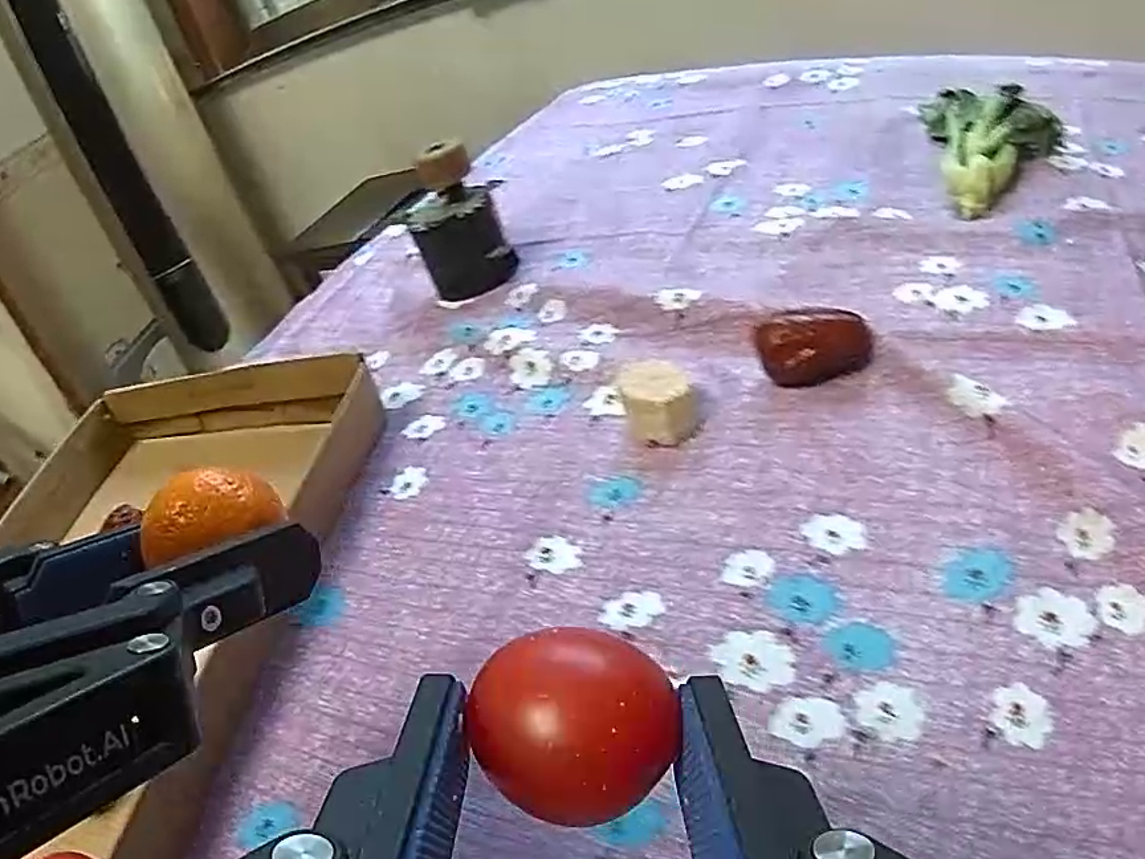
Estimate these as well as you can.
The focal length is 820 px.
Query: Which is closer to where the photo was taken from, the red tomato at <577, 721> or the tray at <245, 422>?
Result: The red tomato
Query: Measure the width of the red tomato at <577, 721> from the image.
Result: 30 mm
